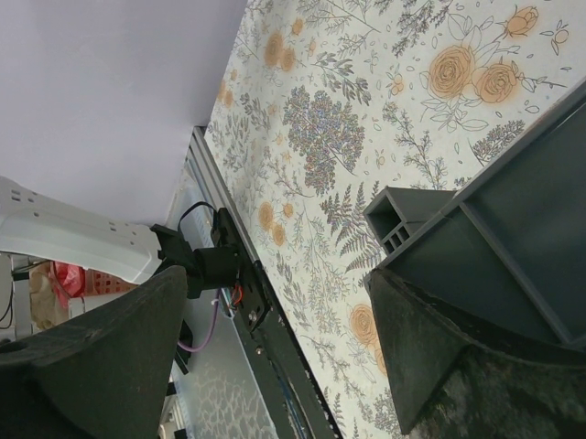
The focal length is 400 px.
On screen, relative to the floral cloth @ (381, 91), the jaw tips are lower.
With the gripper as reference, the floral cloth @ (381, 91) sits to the right.
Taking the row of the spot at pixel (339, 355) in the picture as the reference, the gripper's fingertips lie above it.
